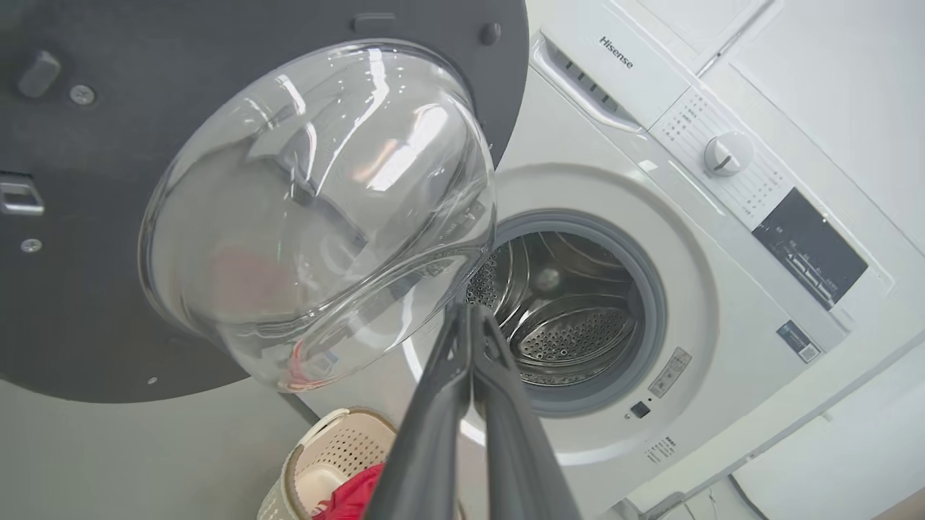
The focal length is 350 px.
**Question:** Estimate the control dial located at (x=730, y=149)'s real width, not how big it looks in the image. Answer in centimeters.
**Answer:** 5.4 cm or so.

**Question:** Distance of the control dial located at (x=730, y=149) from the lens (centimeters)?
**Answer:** 40.5 cm from the camera.

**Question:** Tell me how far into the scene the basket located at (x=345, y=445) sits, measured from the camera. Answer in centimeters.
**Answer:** The camera is 57.2 cm from the basket located at (x=345, y=445).

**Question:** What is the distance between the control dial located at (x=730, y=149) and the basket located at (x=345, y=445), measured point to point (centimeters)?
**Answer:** Best guess: 68.1 cm.

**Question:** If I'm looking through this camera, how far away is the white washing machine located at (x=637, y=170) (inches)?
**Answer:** Roughly 17.5 in.

